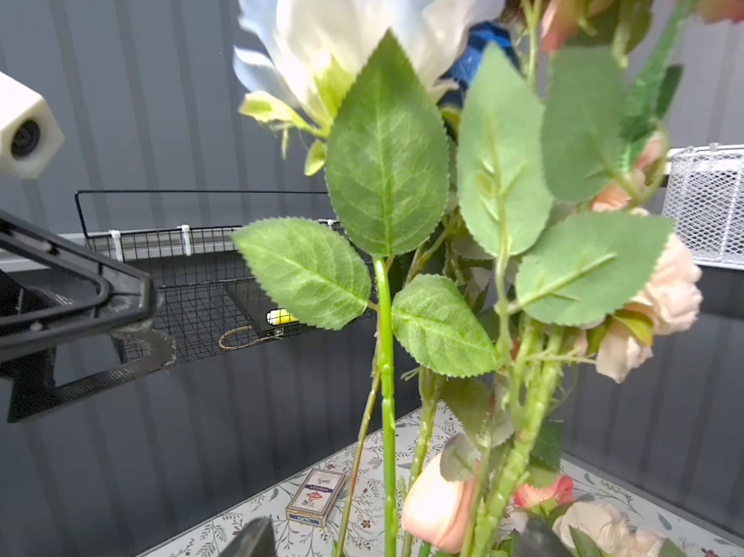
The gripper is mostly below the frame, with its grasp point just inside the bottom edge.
Prompt: Where is the flower stem seen at (513, 471) left-right relative to the gripper fingers, and how far?
Response: right: 50 mm

Prompt: Does the TCP fall short of the flower stem seen at (513, 471) after 70 mm along its heading?
Response: no

